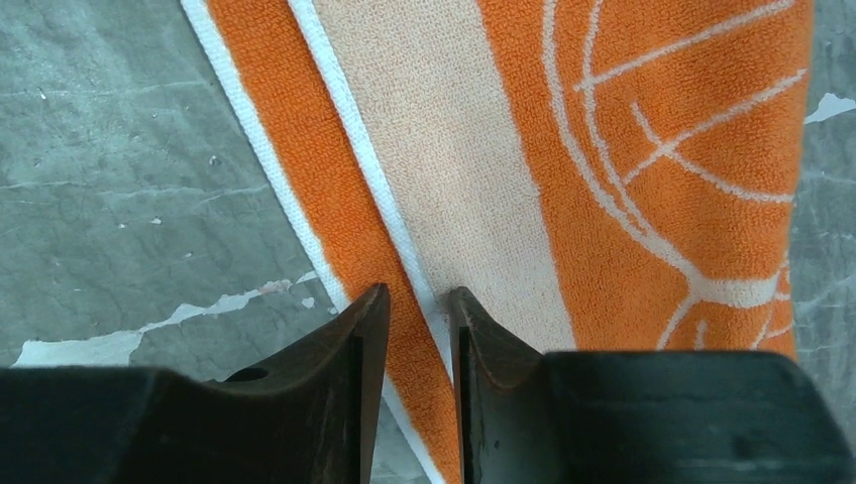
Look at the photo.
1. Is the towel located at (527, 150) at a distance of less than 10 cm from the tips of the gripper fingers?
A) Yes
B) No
A
